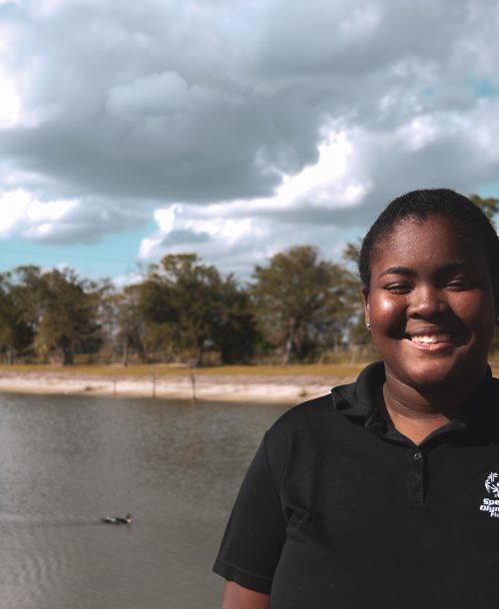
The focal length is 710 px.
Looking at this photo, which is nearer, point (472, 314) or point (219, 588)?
point (472, 314)

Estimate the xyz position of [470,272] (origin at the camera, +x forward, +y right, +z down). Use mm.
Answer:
(1777, 556, -82)

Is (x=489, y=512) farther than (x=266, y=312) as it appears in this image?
No

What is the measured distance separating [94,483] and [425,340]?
68.5ft

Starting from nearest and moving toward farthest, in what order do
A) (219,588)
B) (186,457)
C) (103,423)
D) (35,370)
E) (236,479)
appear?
(219,588), (236,479), (186,457), (103,423), (35,370)

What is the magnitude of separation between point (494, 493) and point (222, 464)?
22886mm

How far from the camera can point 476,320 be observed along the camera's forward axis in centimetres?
177

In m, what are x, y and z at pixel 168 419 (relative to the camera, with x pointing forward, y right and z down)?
(36.25, -4.18, 5.92)

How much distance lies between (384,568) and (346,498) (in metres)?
0.18

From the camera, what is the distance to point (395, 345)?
1840 millimetres

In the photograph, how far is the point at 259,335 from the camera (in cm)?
6241

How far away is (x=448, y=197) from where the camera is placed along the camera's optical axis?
188 cm

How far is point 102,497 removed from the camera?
19.2 metres

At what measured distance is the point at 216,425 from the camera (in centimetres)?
3322

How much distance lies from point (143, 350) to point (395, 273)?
68517 mm

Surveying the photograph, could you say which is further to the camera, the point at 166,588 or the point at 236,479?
the point at 236,479

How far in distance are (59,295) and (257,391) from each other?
3175 centimetres

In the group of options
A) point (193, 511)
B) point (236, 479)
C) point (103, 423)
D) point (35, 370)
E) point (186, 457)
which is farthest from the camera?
point (35, 370)

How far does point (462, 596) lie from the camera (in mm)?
1570

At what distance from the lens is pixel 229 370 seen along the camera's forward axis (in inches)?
2143

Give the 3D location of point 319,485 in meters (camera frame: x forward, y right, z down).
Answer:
(1.78, 0.18, 0.46)

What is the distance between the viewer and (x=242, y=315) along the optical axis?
5994cm

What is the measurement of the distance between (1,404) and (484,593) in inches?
1893
